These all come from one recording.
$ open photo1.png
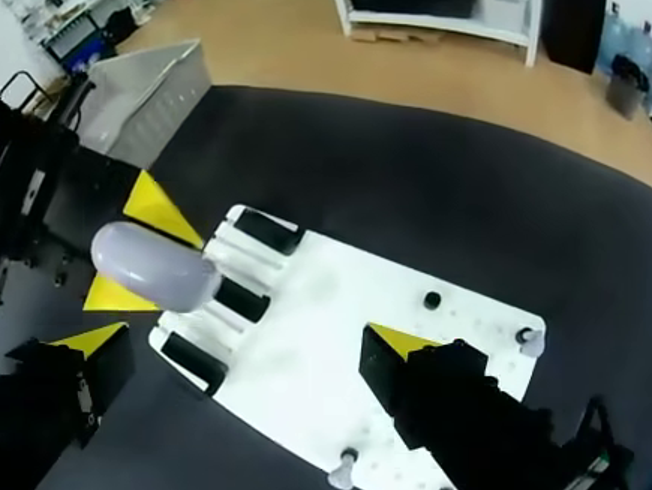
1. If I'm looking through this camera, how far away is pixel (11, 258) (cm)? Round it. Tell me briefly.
The depth at pixel (11, 258) is 10 cm.
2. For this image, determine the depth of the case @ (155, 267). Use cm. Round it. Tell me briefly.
The depth at the case @ (155, 267) is 10 cm.
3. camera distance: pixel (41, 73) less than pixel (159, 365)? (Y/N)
N
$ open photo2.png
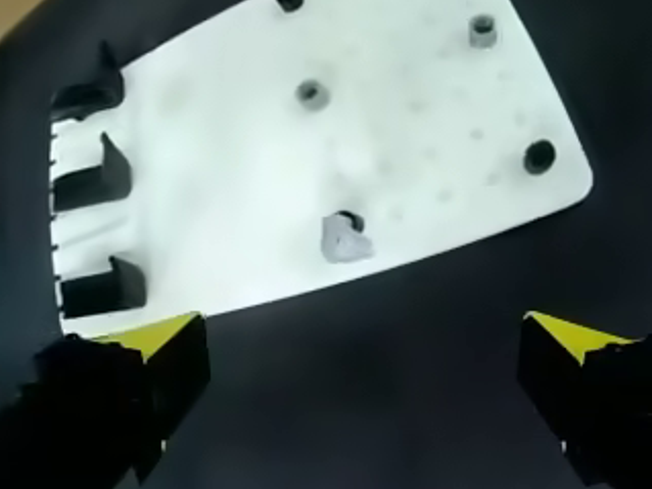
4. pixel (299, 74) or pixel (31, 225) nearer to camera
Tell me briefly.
Depth-wise, of pixel (299, 74) and pixel (31, 225), the nearer is pixel (299, 74).
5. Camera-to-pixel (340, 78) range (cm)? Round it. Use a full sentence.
Seen from the camera, pixel (340, 78) lies at a depth of 19 cm.
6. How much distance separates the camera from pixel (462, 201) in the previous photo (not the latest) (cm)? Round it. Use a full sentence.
The estimated depth of pixel (462, 201) in the previous photo (not the latest) from the camera is 26 cm.
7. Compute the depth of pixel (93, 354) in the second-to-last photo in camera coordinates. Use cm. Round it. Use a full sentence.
The camera is separated from pixel (93, 354) in the second-to-last photo by 7 cm.
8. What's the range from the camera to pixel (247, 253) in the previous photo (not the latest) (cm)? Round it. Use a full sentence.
The depth at pixel (247, 253) in the previous photo (not the latest) is 27 cm.
